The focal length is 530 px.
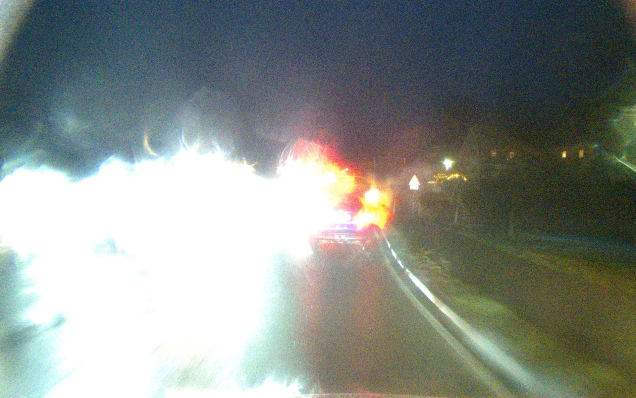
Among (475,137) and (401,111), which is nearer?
(475,137)

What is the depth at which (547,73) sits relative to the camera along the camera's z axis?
11.3 metres

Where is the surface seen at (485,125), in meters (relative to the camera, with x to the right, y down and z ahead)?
(7.32, -3.01, 24.14)

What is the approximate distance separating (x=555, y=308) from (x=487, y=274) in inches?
130

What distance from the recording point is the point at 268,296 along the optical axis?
26.3ft

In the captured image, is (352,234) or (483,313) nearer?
(483,313)

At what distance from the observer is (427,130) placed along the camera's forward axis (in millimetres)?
41999

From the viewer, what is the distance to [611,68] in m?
11.3

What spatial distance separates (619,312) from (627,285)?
8.12ft

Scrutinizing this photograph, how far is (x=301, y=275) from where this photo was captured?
34.1 feet

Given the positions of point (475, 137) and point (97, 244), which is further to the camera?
point (475, 137)

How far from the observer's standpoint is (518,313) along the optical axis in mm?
6500

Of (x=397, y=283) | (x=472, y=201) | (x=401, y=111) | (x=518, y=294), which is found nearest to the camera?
(x=518, y=294)

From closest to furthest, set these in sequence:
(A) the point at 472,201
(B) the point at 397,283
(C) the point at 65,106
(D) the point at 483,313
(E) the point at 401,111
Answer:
1. (D) the point at 483,313
2. (B) the point at 397,283
3. (C) the point at 65,106
4. (E) the point at 401,111
5. (A) the point at 472,201

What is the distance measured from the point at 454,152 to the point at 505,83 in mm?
18815

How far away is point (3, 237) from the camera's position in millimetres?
13576

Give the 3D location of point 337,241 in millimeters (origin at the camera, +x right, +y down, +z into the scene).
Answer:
(364, 1136, 13778)

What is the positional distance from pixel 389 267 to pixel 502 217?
36289 mm

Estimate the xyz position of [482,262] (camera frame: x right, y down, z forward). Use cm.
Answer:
(354, 142, 1192)

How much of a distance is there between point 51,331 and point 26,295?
227 cm

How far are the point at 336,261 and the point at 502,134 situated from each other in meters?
12.6

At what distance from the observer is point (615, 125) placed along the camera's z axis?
12166mm

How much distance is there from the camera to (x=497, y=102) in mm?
23065
